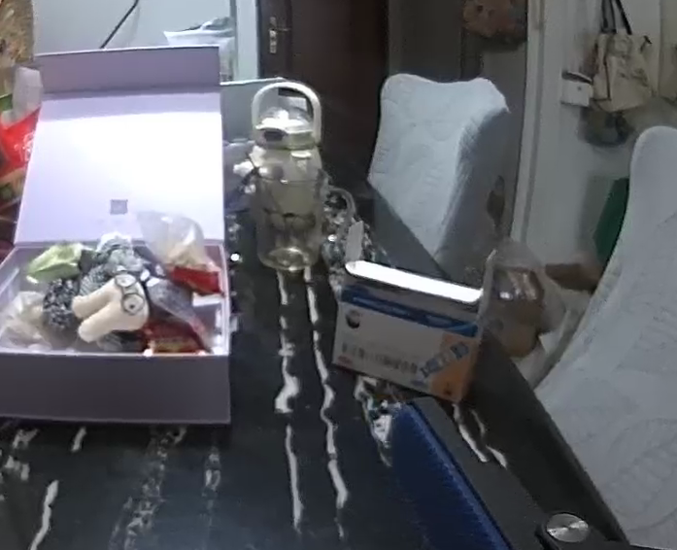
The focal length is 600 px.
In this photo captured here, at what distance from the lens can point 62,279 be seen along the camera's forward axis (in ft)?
1.635

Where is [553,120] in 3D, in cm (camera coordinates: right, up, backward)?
(82.7, 54.3, -209.3)

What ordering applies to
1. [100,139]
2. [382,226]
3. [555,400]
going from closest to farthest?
[100,139] < [555,400] < [382,226]

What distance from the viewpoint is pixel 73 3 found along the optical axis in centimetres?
109.4

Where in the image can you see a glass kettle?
(288,193)

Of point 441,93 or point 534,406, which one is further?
point 441,93

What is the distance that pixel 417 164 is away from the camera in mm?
999

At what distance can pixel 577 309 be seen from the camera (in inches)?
77.46

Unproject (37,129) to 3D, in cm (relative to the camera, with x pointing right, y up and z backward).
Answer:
(-34.5, 17.0, -61.7)

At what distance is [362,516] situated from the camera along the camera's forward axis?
349mm

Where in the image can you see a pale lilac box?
[84, 397]

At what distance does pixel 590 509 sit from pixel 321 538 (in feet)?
0.604

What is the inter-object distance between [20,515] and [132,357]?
13.3cm

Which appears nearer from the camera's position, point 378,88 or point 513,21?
point 513,21

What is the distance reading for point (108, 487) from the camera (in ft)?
1.129

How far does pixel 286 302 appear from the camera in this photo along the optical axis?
2.017 ft

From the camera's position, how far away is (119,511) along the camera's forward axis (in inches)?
12.83

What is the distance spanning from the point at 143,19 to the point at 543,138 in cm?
153.1

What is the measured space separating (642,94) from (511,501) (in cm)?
241.8

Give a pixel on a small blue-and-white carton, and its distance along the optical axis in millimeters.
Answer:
(410, 339), 469 millimeters
